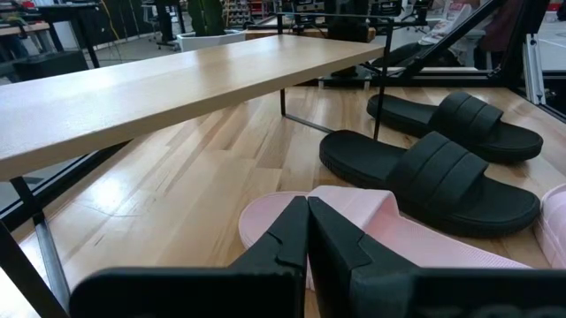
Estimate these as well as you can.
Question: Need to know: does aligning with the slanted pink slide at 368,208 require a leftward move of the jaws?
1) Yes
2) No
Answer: 2

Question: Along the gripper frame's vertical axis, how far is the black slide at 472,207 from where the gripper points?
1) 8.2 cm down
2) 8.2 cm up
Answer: 1

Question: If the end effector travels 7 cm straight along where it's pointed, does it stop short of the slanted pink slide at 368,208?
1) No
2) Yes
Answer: 2

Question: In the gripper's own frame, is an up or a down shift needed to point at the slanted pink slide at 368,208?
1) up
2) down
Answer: 2

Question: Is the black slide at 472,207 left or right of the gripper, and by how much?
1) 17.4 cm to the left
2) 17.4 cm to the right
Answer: 2

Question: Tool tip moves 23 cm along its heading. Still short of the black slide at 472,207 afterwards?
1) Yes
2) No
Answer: 2

